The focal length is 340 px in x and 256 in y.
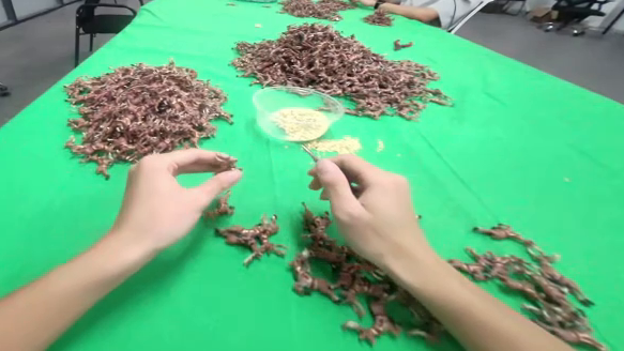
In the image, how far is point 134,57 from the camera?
26.89 inches

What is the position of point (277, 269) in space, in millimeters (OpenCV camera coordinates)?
(-36, 110, 356)

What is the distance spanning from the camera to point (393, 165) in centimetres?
53.7

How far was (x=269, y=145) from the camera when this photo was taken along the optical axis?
51.3 cm

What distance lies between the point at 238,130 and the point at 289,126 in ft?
0.268

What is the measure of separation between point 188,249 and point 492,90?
813 mm

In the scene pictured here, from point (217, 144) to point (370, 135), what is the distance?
10.03 inches

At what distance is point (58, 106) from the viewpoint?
0.453 m

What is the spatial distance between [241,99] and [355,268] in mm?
393

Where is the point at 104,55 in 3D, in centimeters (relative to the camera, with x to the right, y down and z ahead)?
(-48.3, -36.1, 66.0)

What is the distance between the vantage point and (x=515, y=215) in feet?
1.667

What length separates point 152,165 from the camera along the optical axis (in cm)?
27.3

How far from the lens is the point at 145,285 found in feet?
1.016

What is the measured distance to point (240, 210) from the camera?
15.58 inches

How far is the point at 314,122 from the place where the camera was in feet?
1.802

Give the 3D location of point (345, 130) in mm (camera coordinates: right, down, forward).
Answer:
(55, -100, 594)
